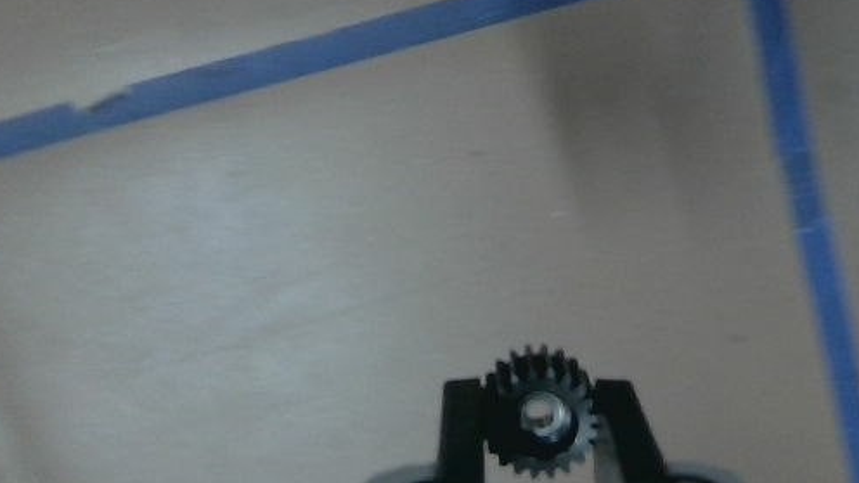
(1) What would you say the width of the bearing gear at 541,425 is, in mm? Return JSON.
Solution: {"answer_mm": 20}
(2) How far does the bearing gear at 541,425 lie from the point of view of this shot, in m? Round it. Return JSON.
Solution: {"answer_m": 0.15}
